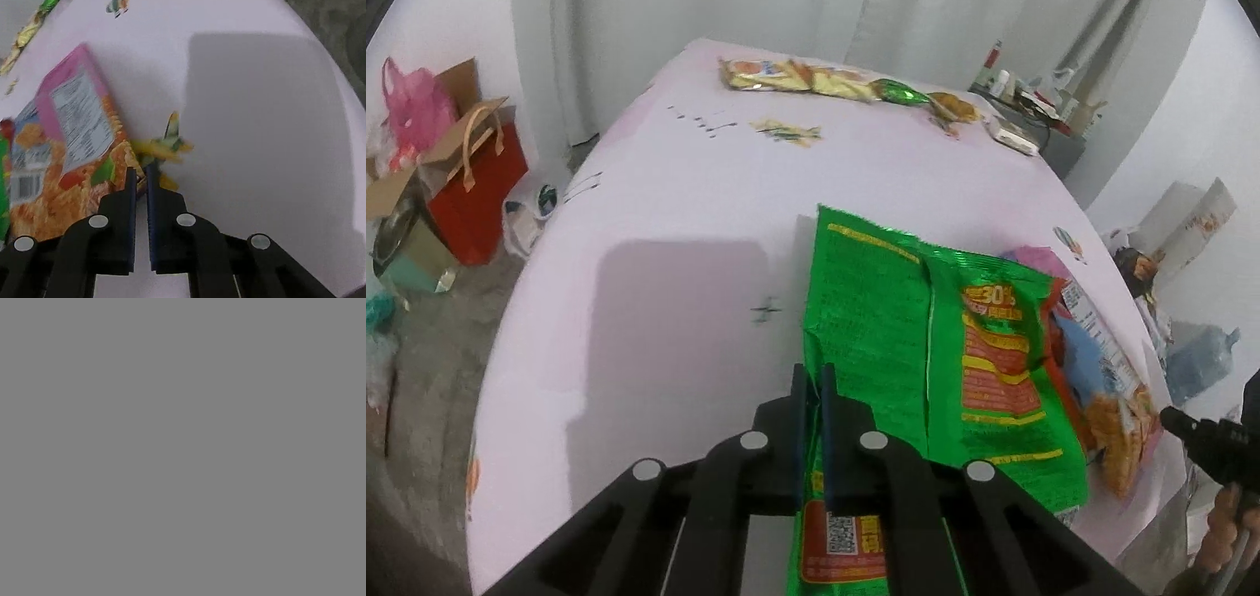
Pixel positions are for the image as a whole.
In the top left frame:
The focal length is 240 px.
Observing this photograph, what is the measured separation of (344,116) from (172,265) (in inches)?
3.95

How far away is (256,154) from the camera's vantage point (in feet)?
0.392

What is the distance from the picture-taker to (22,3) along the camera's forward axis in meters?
0.754

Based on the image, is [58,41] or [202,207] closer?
[202,207]

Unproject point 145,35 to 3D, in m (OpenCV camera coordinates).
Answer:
(-0.030, -0.097, 0.189)

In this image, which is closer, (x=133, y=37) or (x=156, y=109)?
(x=156, y=109)

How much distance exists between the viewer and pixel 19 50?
418 mm

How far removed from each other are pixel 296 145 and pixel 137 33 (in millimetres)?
165

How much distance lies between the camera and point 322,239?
0.302ft

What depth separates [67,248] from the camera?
0.064m

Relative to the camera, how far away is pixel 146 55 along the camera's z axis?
7.13 inches

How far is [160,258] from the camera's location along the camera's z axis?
0.236ft

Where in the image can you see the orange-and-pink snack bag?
(78, 154)

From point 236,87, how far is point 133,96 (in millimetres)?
80

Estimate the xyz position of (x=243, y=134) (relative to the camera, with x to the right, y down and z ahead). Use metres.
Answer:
(0.032, -0.007, 0.126)

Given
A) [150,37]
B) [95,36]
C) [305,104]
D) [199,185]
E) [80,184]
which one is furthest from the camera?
[95,36]

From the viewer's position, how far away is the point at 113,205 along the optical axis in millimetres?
92

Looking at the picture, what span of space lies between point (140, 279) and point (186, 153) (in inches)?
3.25
